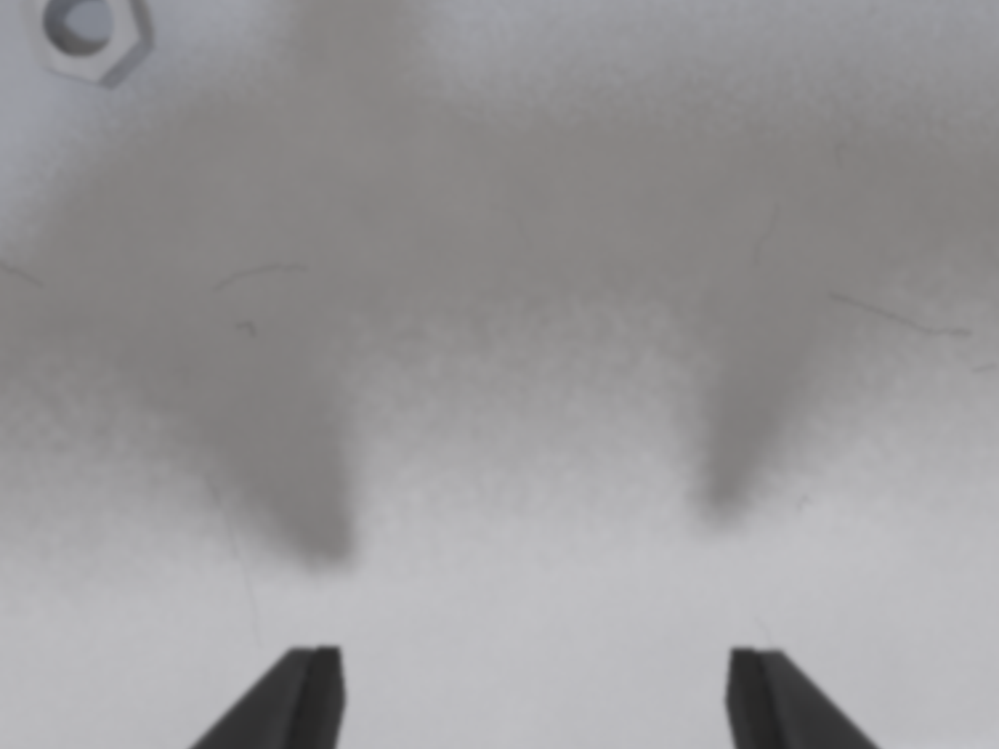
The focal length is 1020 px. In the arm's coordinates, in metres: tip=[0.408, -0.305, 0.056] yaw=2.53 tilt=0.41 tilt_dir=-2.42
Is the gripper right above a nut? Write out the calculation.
Nut: pixel (51, 25)
Where the gripper would land: (523, 622)
Gap right in the picture ≈ -0.044 m
Gap up in the picture ≈ 0.059 m
Picture right, in the arm's axes = (cos(yaw), sin(yaw)) = (cos(2.53), sin(2.53)) = (-0.819, 0.574)
Picture up, in the arm's axes = (-sin(yaw), cos(yaw)) = (-0.574, -0.819)
Move = gap right × picture right + gap up × picture up = -0.044 × (-0.819, 0.574) + 0.059 × (-0.574, -0.819) = (0.002, -0.074) m
Target = tip + move = (0.408, -0.305) + (0.002, -0.074) = (0.410, -0.379) m
Length of the move = √(0.002² + (-0.074)²) = 0.074 m
Lined up (within 0.02 m)? 0.074 ≥ 0.02, so no
